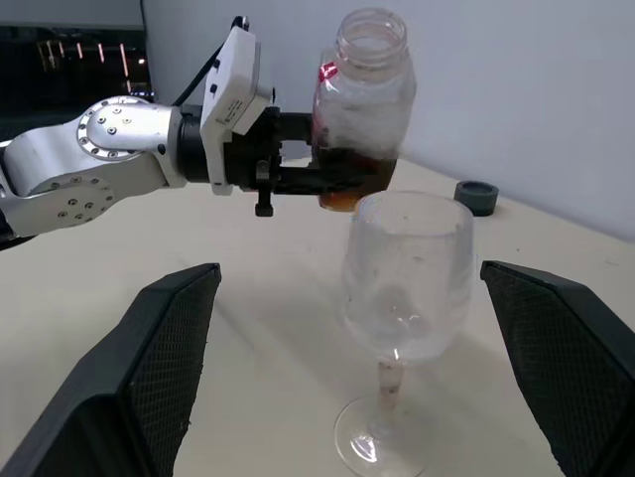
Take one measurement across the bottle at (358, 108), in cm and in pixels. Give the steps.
Physical span ≈ 5.9 cm
Endpoints: (314, 101), (409, 118)
Span in pixels = √((409 - 314)² + (118 - 101)²) = 97 px
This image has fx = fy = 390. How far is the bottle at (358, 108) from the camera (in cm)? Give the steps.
Distance = focal length × physical span / span in pixels = 390 × 5.9 / 97 = 23.7 cm
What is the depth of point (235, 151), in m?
0.254
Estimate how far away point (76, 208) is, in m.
0.266
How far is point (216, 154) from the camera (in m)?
0.247
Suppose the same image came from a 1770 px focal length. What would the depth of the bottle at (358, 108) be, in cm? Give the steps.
Distance = focal length × physical span / span in pixels = 1770 × 5.9 / 97 = 107.7 cm
